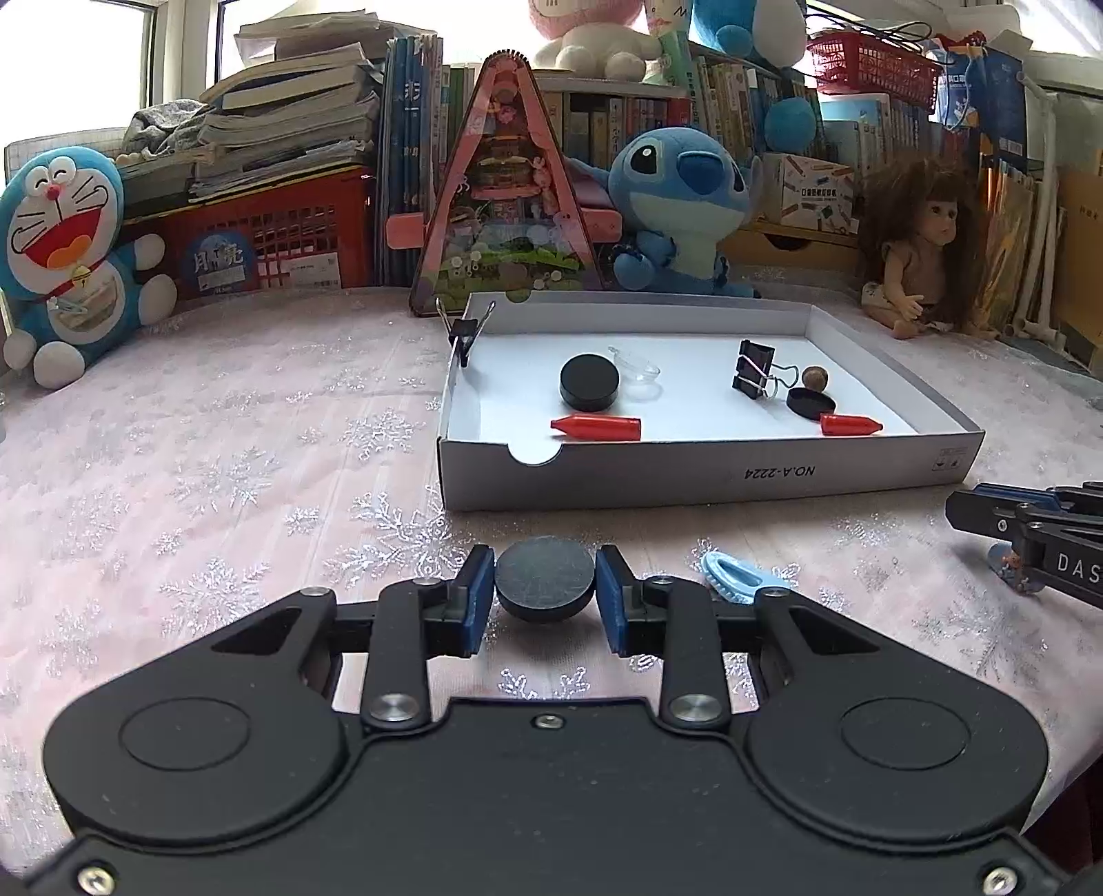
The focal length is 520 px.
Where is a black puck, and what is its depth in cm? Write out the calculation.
Location: (590, 381)
Opposite edges: (560, 382), (618, 384)
Apparent size = sqrt((618 - 560)^2 + (384 - 382)^2) = 58 px
True size ≈ 3.3 cm
Depth = focal length * true size / apparent size = 520 * 3.3 / 58 = 29.6 cm
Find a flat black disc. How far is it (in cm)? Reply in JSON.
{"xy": [545, 577], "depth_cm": 14.7}
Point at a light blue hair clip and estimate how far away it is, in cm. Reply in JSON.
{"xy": [738, 579], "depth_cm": 17.6}
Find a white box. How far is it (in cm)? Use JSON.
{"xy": [711, 476], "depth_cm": 21.3}
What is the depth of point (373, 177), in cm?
49.4
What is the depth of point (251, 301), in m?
0.472
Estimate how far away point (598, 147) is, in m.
0.549
